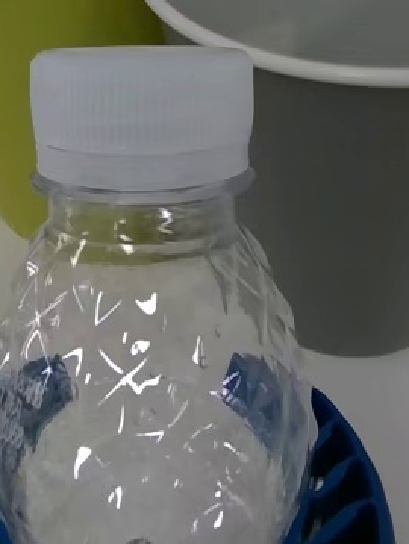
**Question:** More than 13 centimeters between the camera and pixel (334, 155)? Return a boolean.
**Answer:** True

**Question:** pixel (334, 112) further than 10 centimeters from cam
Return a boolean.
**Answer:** True

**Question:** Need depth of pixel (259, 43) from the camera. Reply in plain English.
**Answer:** It's roughly 35.8 centimeters from the lens.

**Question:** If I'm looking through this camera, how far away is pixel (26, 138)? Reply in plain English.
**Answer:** Looks like 34.0 centimeters.

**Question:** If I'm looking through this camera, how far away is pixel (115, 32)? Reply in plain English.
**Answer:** Approximately 30.4 centimeters.

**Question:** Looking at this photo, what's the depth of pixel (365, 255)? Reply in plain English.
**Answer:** I'd estimate 27.6 centimeters.

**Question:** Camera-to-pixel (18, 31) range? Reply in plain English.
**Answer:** That's 27.1 centimeters.

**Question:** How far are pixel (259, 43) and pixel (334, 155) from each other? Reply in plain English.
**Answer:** Somewhere around 17.2 centimeters.

